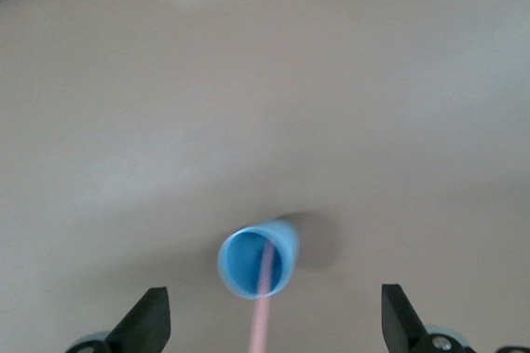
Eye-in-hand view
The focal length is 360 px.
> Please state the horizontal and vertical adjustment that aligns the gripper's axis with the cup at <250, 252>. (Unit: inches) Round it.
The alignment correction needed for the cup at <250, 252> in the gripper frame is 2in to the left and 4in down.
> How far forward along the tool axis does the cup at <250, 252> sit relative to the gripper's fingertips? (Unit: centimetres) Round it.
The fingertips would draw level with the cup at <250, 252> after a forward move of 29cm.
